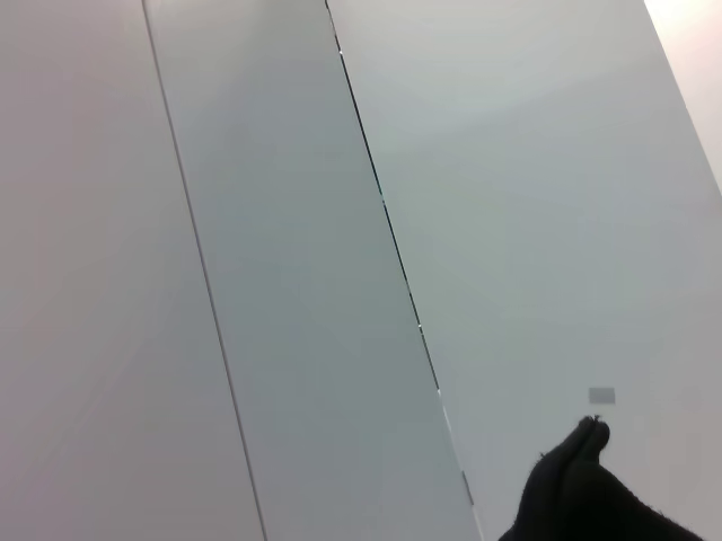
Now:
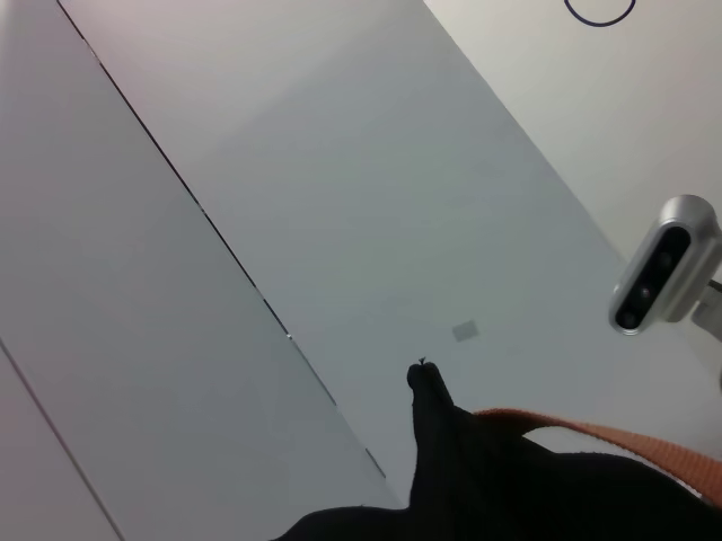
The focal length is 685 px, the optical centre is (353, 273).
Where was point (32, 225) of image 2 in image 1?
[251, 168]
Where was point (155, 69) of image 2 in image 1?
[384, 56]
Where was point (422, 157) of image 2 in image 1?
[615, 214]
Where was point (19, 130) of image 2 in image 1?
[262, 79]
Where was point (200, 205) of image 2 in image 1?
[382, 193]
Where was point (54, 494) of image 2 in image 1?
[211, 409]
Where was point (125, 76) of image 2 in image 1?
[355, 55]
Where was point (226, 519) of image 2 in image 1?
[332, 487]
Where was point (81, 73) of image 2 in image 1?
[320, 43]
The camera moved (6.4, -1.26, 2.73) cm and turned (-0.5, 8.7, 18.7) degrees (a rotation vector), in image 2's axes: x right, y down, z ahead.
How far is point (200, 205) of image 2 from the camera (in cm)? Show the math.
Same point in image 1: (382, 193)
Lens distortion: small
Without the rotation = (382, 193) rotated by (0.5, -8.7, -18.7) degrees = (251, 198)
Shift in x = 251 - 200 = 51 px
Pixels from centre = 251 - 353 = -102 px
Depth = (focal length * move right - pixels from centre * move ahead) / shift = (685 * 6.4 - (-102) * 2.73) / 51 = (4384 - (-278.46)) / 51 = 4662.46 / 51 = 91.4 cm
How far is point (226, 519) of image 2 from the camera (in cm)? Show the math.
Same point in image 1: (332, 487)
Lens distortion: small
Without the rotation = (332, 487) rotated by (0.5, -8.7, -18.7) degrees = (298, 495)
Shift in x = 298 - 226 = 72 px
Pixels from centre = 298 - 353 = -55 px
Depth = (focal length * move right - pixels from centre * move ahead) / shift = (685 * 6.4 - (-55) * 2.73) / 72 = (4384 - (-150.15)) / 72 = 4534.15 / 72 = 63.0 cm
